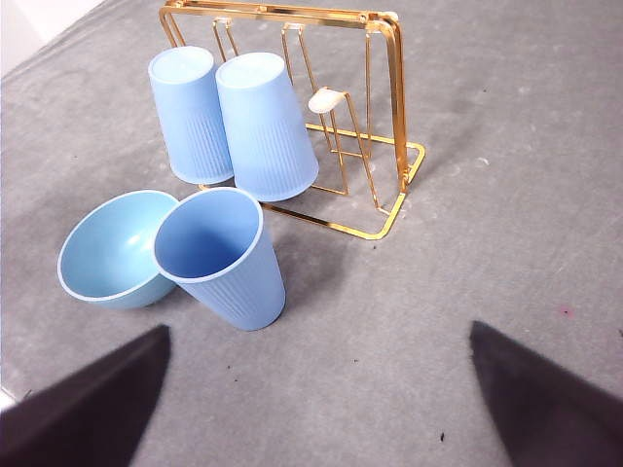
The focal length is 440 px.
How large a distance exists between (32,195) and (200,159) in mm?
287

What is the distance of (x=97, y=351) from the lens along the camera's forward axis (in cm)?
39.6

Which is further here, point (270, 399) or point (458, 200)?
point (458, 200)

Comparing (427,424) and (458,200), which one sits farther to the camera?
(458,200)

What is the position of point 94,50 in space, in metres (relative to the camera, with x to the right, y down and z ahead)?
(-0.391, -0.318, 0.769)

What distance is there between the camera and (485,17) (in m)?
0.578

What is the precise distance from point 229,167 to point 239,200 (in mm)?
116

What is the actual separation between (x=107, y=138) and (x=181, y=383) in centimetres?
38.9

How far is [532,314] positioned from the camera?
33.3 centimetres

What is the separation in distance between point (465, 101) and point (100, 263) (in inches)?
16.45

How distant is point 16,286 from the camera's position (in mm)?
467

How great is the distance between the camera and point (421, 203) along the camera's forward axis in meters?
0.419

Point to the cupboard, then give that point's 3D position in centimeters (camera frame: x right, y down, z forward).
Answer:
[380,125], at (6.9, -12.1, 49.8)

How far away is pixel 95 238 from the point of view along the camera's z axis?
0.424 m

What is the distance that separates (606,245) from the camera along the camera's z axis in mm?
354

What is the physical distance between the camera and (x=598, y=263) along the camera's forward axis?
346 mm

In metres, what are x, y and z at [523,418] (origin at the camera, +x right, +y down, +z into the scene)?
(0.044, 0.040, 0.095)

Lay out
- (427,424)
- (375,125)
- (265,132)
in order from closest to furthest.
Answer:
(427,424) → (265,132) → (375,125)
